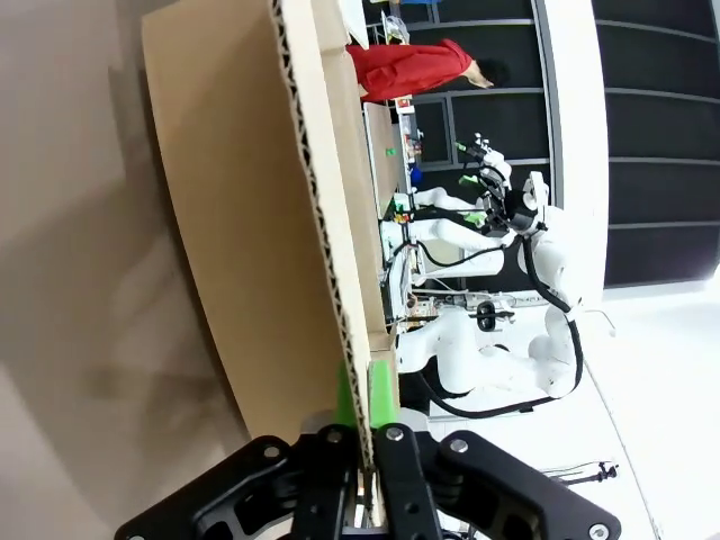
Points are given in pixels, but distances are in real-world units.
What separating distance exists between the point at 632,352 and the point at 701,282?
2134 mm

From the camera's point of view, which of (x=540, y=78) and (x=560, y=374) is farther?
(x=540, y=78)

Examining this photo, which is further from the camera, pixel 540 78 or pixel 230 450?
pixel 540 78

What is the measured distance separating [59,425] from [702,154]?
611.7 centimetres

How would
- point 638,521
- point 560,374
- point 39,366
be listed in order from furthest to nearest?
point 638,521, point 560,374, point 39,366

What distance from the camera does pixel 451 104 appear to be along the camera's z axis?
4.414 metres

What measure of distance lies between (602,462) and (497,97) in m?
4.448

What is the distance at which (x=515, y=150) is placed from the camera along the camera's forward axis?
448.3cm

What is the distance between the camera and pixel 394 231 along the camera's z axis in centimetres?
225.9

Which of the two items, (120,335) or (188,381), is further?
(188,381)

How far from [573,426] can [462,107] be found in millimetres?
3669

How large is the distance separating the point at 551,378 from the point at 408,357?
0.423 metres

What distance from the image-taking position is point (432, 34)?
4.036 m

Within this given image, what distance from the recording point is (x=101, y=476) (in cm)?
16.0

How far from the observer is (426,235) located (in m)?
2.248

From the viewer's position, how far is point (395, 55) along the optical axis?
6.357ft

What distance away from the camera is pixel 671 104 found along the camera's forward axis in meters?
3.628

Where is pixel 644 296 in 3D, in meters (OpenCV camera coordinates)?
(3.977, 0.282, 4.729)

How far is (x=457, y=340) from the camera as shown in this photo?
107.3cm

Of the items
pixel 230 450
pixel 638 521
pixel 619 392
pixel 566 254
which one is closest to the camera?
pixel 230 450

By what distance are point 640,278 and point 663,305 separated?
51.2 cm

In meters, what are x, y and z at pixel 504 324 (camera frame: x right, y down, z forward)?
(0.800, 0.267, 2.146)

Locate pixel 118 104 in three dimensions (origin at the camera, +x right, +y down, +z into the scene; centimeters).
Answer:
(-14.1, -10.1, 19.5)
